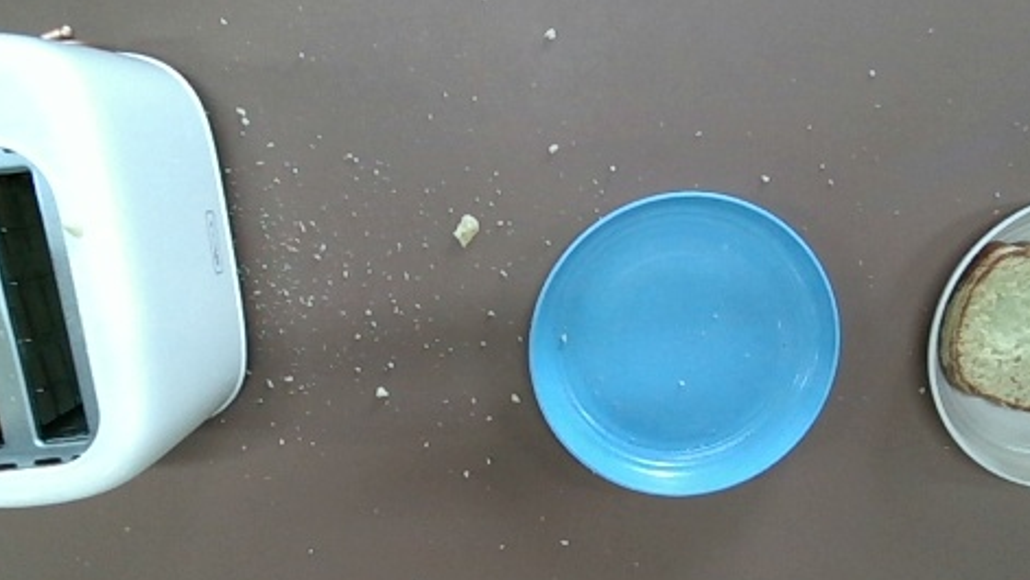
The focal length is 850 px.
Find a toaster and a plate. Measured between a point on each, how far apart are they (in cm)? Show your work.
Toaster: at (66, 154), depth ≈ 37.2 cm
Plate: at (683, 327), depth ≈ 55.1 cm
Gap in the image plane ≈ 31.6 cm
Depth gap = 55.1 − 37.2 = 17.9 cm
Total distance = √(gap in the image plane² + depth gap²) = √(31.6² + 17.9²) = 36.3 cm
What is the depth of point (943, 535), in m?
0.59
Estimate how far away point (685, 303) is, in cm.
54.7
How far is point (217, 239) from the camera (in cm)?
50.5
